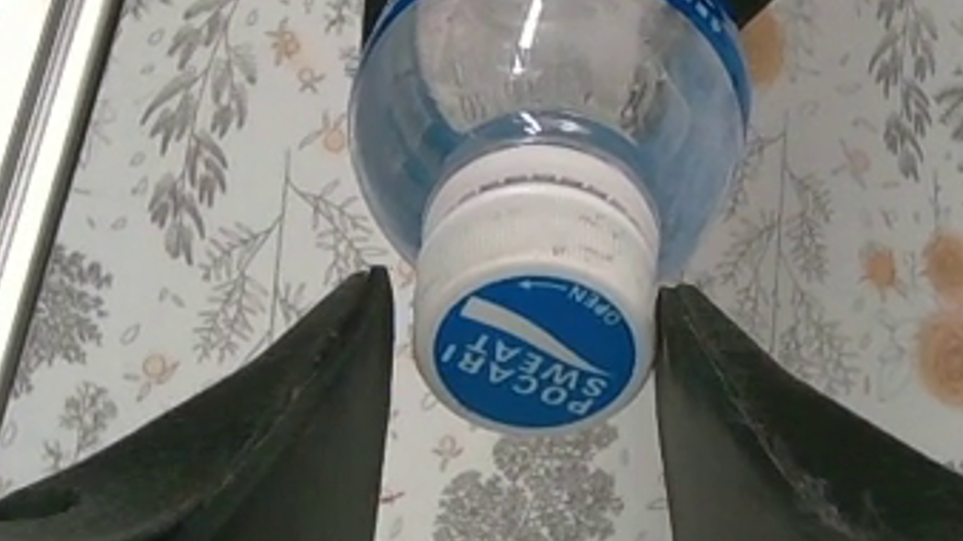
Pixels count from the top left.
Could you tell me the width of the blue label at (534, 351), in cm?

Looks like 2.4 cm.

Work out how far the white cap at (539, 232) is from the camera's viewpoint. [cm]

Approximately 13.1 cm.

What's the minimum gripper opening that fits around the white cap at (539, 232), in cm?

Just about 2.8 cm.

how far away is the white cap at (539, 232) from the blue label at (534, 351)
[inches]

They're about 0.6 in apart.

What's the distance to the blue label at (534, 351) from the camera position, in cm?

13.3 cm or so.

